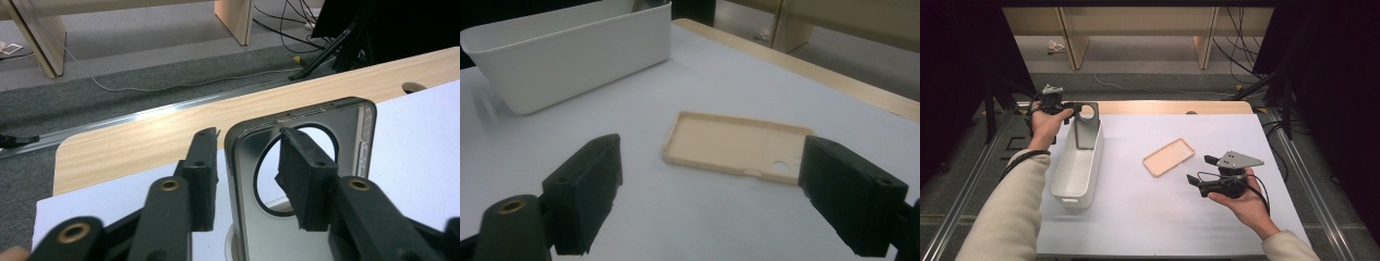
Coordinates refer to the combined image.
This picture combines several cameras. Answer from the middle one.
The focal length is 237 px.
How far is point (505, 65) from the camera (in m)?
0.268
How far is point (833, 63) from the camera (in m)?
1.814
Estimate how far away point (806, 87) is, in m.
0.361
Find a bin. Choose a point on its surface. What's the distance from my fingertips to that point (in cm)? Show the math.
Where the fingertips would meet: pixel (708, 143), depth ~ 11.2 cm
Bin: pixel (567, 60), depth ~ 30.9 cm
Forward = object depth - fingertip depth = 30.9 - 11.2 = 19.7 cm
Right of the fingertips ~ -16.9 cm
Down from the fingertips ~ -9.8 cm
Distance = sqrt(forward**2 + right**2 + down**2) = sqrt(19.7**2 + (-16.9)**2 + (-9.8)**2) = 27.7 cm
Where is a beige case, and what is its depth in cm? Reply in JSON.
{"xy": [731, 143], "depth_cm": 27.5}
